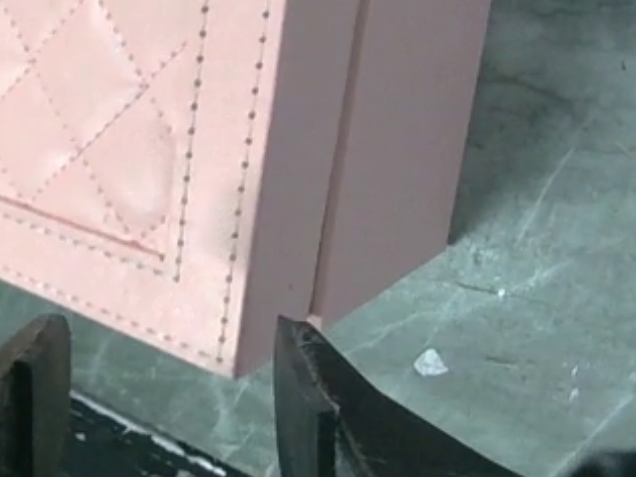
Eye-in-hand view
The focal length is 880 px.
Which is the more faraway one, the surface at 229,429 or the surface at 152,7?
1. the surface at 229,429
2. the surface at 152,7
1
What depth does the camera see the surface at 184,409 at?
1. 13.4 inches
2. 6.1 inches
1
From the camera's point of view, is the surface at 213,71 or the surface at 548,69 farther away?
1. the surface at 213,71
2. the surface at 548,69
2
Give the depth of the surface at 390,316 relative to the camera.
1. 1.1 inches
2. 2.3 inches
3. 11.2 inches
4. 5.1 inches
3
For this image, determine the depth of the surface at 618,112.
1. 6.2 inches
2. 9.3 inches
2
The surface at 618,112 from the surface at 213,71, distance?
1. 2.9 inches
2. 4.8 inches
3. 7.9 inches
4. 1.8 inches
2
